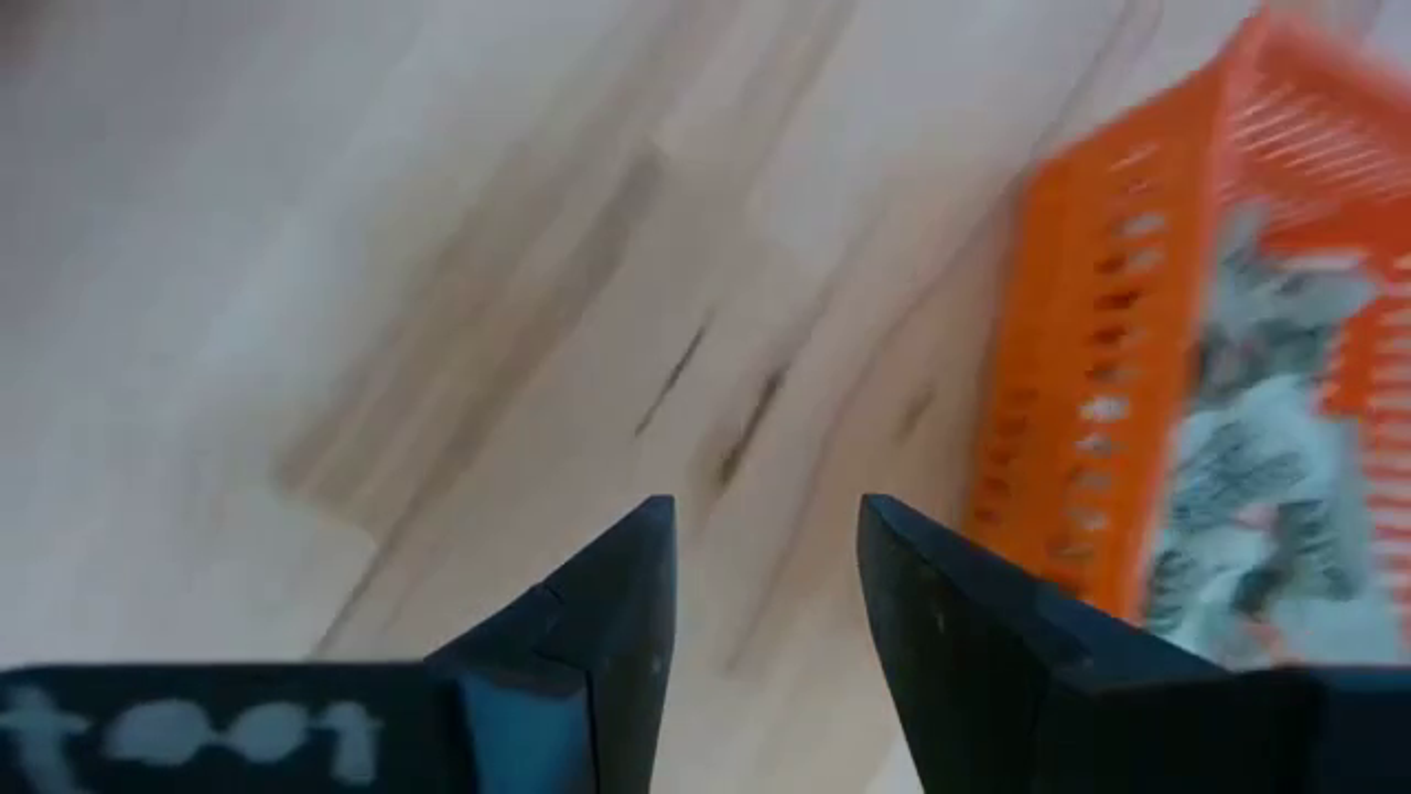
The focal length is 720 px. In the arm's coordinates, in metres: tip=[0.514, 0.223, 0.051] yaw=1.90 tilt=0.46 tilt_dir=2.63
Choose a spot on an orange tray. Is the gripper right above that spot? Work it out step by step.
Orange tray: pixel (1282, 129)
Spot straight below the gripper: (684, 484)
Error right in the picture: about 0.115 m
Error up in the picture: about 0.075 m
Picture right, in the arm's axes = (cos(yaw), sin(yaw)) = (cos(1.90), sin(1.90)) = (-0.323, 0.946)
Picture up, in the arm's axes = (-sin(yaw), cos(yaw)) = (-0.946, -0.323)
Move = error right * picture right + error up * picture up = 0.115 * (-0.323, 0.946) + 0.075 * (-0.946, -0.323) = (-0.108, 0.085) m
Target = tip + move = (0.514, 0.223) + (-0.108, 0.085) = (0.406, 0.308) m
Length of the move = sqrt((-0.108)^2 + 0.085^2) = 0.137 m
Lined up (within 0.02 m)? 0.137 >= 0.02, so no
